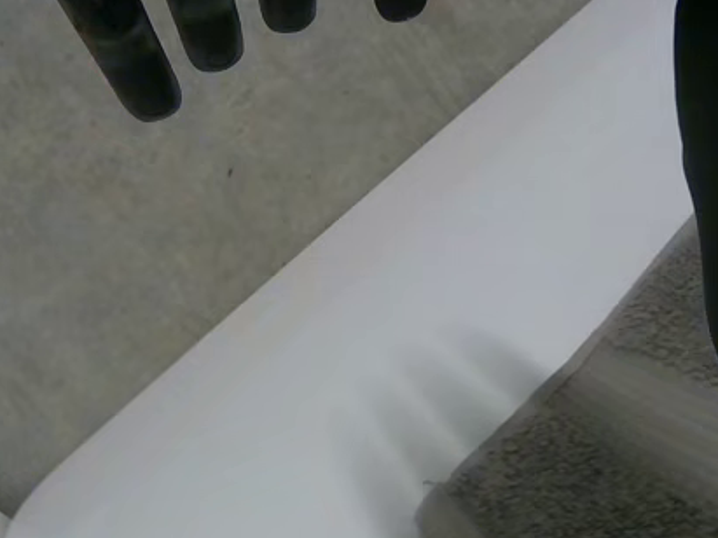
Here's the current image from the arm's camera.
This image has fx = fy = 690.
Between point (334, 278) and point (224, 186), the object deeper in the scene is point (224, 186).
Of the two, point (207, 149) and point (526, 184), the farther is point (207, 149).
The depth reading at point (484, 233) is 0.443 metres.
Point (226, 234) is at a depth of 0.655 metres.
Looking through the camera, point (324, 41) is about 0.639 metres away.
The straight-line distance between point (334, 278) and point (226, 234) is 0.147 metres.
